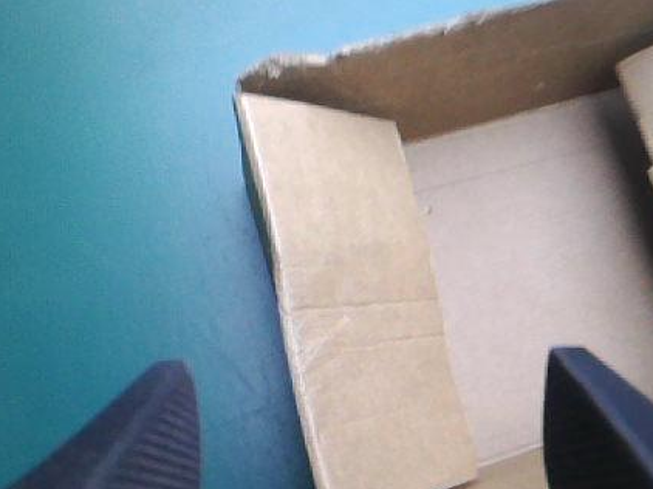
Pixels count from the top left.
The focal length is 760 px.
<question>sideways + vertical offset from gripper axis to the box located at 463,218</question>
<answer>Right by 5.8 cm / down by 8.7 cm.</answer>
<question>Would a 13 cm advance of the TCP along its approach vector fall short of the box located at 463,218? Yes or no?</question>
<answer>Yes.</answer>
